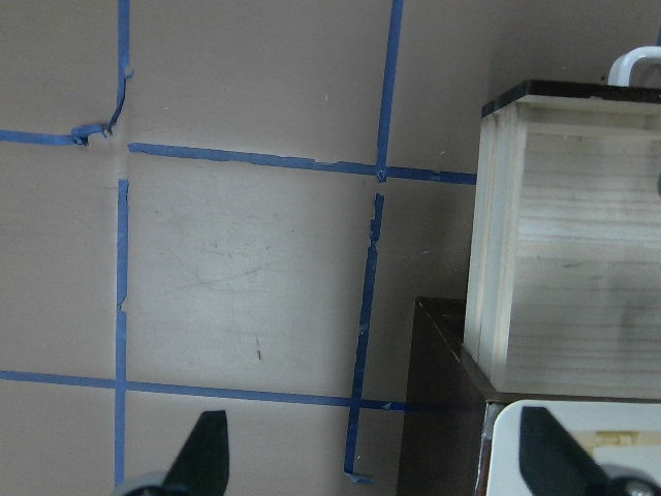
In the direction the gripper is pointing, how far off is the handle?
23.2 centimeters
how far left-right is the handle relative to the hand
21.4 centimeters right
